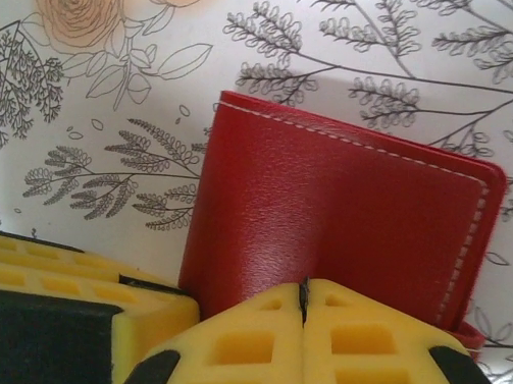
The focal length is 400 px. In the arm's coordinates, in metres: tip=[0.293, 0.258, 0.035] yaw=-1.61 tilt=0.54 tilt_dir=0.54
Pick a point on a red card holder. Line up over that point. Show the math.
Red card holder: at (346, 203)
Where the gripper would land: (326, 275)
Error right in the image ~ 0.009 m
Error up in the image ~ 0.022 m
Image right, in the arm's axes = (cos(yaw), sin(yaw)) = (cos(-1.61), sin(-1.61)) = (-0.039, -0.999)
Image up, in the arm's axes = (-sin(yaw), cos(yaw)) = (0.999, -0.039)
Move = error right * image right + error up * image up = 0.009 * (-0.039, -0.999) + 0.022 * (0.999, -0.039) = (0.022, -0.010) m
Target = tip + move = (0.293, 0.258) + (0.022, -0.010) = (0.315, 0.248) m
Distance to move = sqrt(0.022**2 + (-0.010)**2) = 0.024 m
Already lined up (within 0.02 m)? 0.024 >= 0.02, so no
